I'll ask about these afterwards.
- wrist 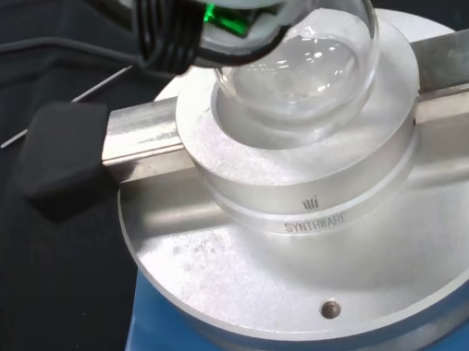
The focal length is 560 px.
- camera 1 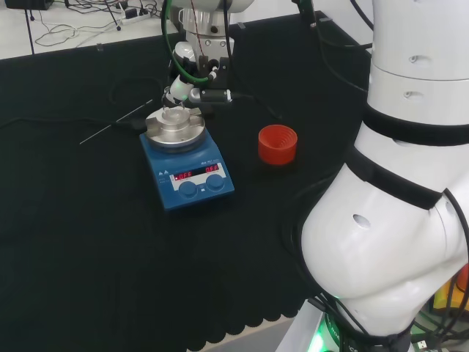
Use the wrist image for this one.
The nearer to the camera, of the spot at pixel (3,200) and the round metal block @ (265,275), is the round metal block @ (265,275).
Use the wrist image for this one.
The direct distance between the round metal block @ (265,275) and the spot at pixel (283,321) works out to 16 mm.
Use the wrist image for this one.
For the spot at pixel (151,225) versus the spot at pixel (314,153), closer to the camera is the spot at pixel (314,153).
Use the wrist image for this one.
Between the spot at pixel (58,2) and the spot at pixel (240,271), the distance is 378 mm.
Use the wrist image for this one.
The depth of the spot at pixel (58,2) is 477 mm.
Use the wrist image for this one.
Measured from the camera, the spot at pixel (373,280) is 161 mm away.
